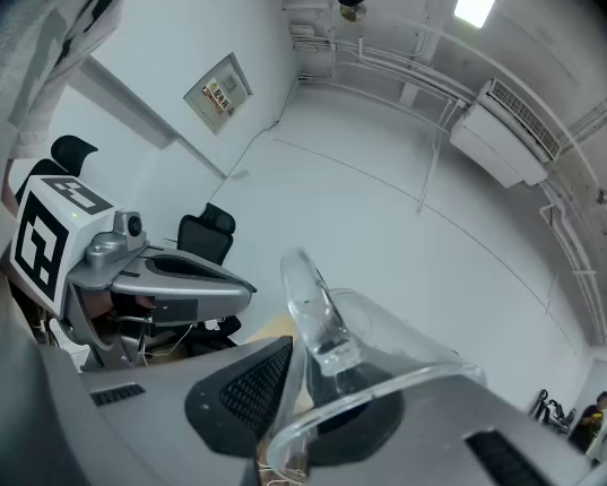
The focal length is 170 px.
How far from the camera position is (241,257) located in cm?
153.4

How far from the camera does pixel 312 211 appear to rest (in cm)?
152.5

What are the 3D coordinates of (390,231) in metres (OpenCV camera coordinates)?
(0.752, -0.110, 1.404)

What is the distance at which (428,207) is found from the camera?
1.393 metres

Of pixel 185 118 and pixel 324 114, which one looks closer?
pixel 185 118

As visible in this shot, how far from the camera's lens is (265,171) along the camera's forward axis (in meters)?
1.667

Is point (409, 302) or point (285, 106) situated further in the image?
point (285, 106)

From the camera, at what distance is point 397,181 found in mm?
1476

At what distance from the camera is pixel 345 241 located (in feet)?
4.725

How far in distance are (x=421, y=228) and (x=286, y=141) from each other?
1583 millimetres

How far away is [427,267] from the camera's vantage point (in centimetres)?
130.4

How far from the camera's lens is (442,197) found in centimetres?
139.1

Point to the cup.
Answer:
[383, 333]

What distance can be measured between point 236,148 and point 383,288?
6.220 ft

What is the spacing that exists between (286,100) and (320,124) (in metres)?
0.574

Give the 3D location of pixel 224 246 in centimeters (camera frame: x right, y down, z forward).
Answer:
(-68.8, 2.8, 139.7)

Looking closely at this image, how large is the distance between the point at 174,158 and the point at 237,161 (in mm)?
687
